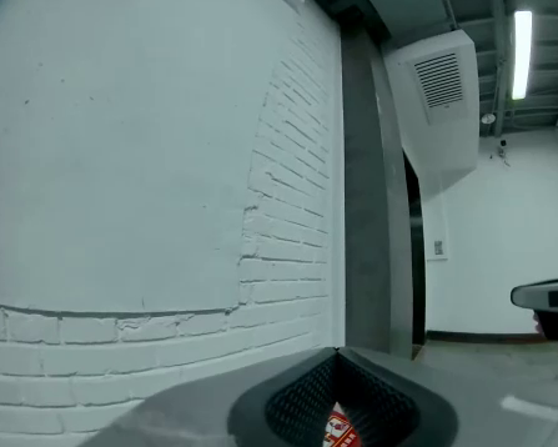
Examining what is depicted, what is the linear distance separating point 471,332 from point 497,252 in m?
1.199

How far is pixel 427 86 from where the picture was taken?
1.178 meters

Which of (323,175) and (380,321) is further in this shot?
(323,175)

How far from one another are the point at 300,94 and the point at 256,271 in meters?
0.758

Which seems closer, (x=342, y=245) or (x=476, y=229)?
(x=342, y=245)

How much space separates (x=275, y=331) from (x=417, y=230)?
257.7 cm

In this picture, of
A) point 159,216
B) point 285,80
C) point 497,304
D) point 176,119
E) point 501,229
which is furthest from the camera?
point 501,229

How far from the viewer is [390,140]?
32.16 inches

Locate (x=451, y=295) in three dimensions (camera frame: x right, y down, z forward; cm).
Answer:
(233.1, 96.3, 176.8)

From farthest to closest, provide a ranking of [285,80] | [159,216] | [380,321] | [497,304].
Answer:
[497,304], [285,80], [380,321], [159,216]

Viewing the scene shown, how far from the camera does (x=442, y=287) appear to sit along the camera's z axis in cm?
188.6

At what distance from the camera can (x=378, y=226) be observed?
65.3 cm

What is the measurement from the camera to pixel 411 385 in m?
0.046

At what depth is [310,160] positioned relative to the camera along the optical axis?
0.740 m

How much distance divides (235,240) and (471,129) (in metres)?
2.616

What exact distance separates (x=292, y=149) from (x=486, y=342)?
3226mm

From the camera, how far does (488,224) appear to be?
159.1cm

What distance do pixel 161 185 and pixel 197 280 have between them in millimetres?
219

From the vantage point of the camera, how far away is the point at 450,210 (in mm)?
2046

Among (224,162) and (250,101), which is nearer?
(224,162)

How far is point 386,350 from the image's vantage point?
20.03 inches

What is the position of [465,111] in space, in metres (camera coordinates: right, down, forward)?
(1.762, -1.243, 1.197)

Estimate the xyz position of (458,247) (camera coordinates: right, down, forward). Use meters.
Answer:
(2.469, 0.279, 1.849)
